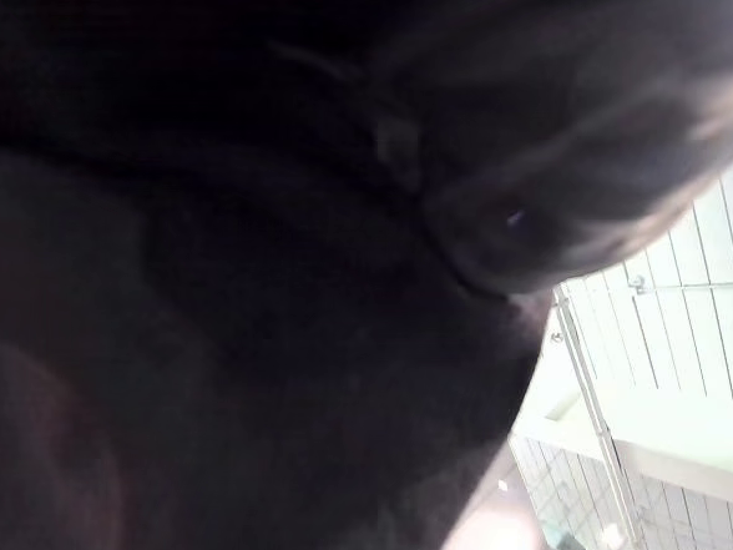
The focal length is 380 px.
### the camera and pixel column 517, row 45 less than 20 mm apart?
nope

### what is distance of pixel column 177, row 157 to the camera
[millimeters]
about 58 mm

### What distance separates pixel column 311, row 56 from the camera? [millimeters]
about 53 mm

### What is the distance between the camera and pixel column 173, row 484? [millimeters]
about 48 mm

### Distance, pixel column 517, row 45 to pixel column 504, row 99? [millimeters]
about 6 mm

